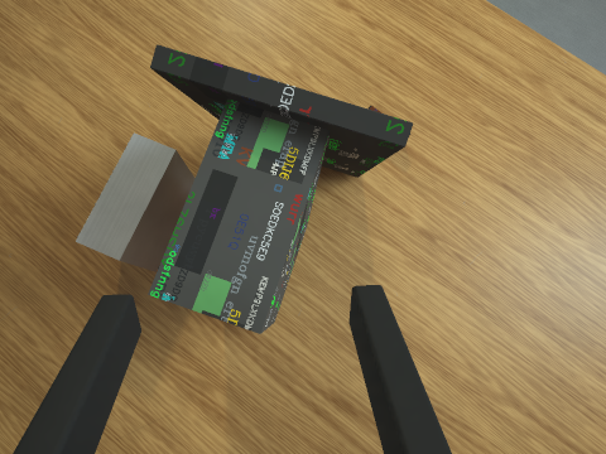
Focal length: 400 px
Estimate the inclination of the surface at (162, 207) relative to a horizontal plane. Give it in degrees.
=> 90
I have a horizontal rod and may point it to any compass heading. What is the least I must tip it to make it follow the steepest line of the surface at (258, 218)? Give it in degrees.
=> 0
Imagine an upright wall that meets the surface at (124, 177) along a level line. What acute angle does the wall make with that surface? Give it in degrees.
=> 90
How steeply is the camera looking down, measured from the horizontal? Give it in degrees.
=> 78
